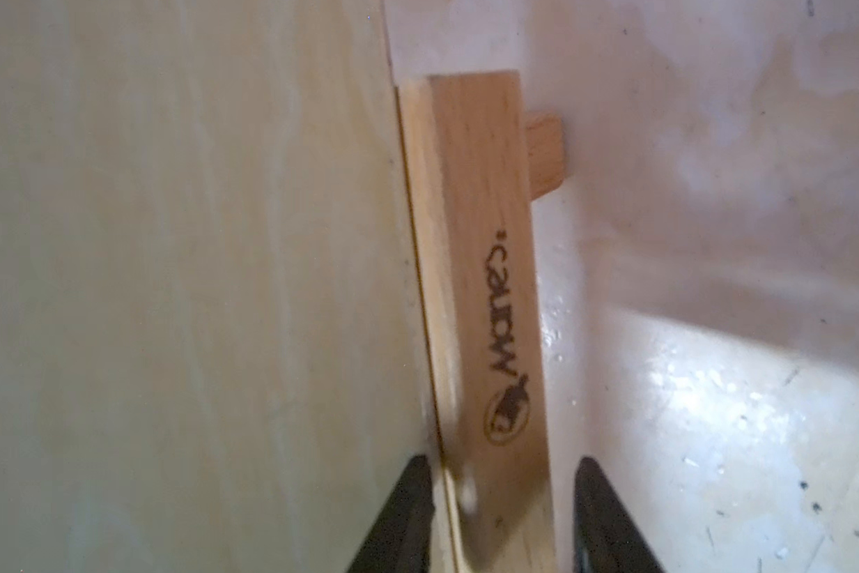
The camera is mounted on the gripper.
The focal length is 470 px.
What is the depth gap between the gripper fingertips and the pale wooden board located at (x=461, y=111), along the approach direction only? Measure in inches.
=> For the fingertips to be even with the pale wooden board located at (x=461, y=111), the arm must advance 0.4in.
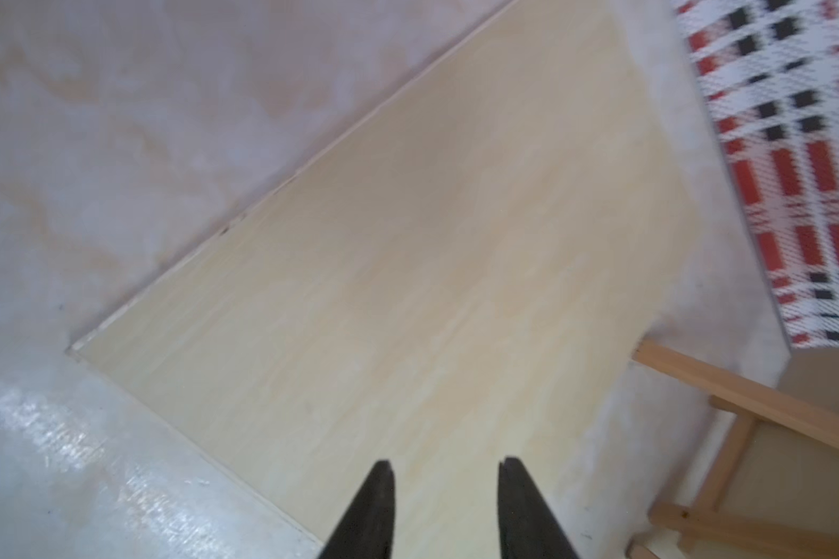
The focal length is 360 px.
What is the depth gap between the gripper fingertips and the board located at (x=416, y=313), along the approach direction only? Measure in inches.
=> For the fingertips to be even with the board located at (x=416, y=313), the arm must advance 5.8in.
